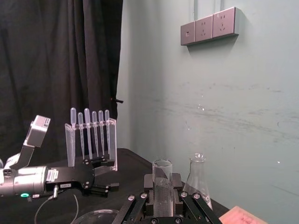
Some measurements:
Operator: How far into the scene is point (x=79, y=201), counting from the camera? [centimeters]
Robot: 51.4 cm
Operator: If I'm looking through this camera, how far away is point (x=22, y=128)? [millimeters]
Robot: 1102 mm
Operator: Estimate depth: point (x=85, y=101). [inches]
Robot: 41.0 in
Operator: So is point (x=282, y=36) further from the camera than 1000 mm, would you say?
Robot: No
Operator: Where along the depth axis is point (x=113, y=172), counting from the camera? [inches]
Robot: 26.5 in
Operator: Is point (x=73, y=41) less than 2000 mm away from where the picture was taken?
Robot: Yes
